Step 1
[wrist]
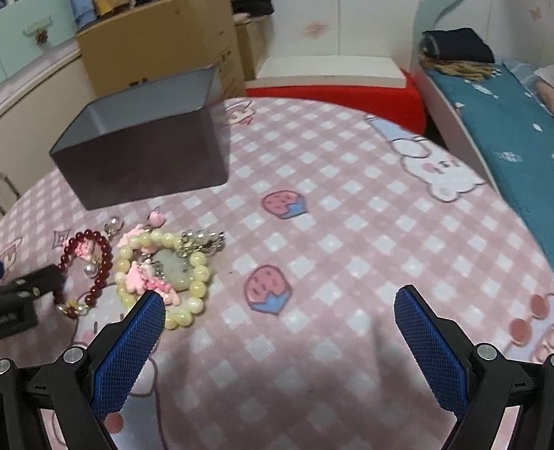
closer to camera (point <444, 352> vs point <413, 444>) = point <444, 352>
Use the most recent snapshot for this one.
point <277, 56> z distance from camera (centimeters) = 134.6
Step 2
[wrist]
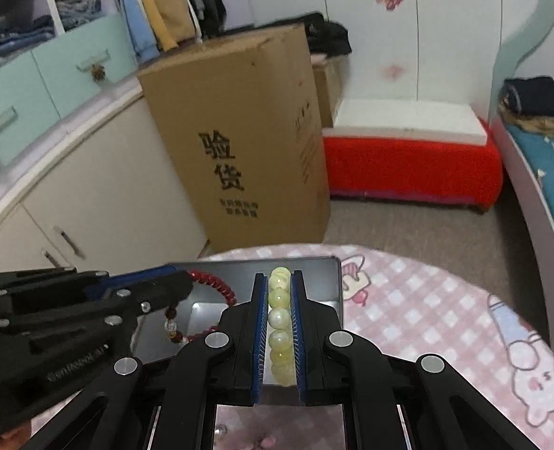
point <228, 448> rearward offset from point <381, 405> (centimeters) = 12.0
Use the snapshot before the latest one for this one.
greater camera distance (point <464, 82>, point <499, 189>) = point <464, 82>
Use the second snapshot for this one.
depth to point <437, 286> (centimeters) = 23.6
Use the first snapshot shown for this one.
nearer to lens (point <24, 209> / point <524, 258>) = point <524, 258>
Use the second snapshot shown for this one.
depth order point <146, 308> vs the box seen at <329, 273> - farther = box seen at <329, 273>
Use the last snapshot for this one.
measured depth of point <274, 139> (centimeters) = 76.9
